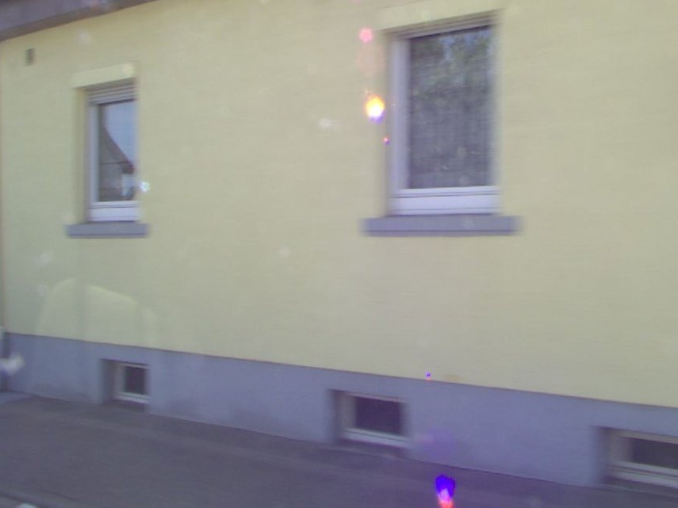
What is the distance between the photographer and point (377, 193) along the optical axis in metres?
5.43

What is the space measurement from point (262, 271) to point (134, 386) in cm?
214

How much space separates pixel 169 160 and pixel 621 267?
3973 mm

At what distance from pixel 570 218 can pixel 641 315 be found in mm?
681

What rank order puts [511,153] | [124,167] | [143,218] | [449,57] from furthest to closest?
1. [124,167]
2. [143,218]
3. [449,57]
4. [511,153]

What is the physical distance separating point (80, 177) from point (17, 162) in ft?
3.33

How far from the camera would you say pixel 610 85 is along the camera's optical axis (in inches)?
174

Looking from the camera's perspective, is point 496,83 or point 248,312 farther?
point 248,312

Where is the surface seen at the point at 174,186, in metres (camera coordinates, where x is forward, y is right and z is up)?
(6.74, -1.38, 0.55)

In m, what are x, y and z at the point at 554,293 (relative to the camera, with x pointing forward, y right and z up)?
(4.64, 1.31, -0.23)

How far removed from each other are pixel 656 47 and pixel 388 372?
2.65m

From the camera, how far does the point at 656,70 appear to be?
4235mm

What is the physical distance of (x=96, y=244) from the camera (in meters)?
7.40

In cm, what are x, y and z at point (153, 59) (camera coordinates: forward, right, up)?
(689, -159, 163)

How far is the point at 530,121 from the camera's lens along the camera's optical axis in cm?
473

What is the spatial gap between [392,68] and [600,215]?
6.03 feet

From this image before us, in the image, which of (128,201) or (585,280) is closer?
(585,280)

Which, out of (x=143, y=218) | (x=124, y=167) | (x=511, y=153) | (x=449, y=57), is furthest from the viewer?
(x=124, y=167)

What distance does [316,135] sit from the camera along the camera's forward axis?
5756 millimetres

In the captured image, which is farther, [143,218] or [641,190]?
[143,218]

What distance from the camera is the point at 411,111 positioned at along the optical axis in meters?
5.52

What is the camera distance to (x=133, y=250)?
7053mm

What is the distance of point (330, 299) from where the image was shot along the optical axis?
5704mm
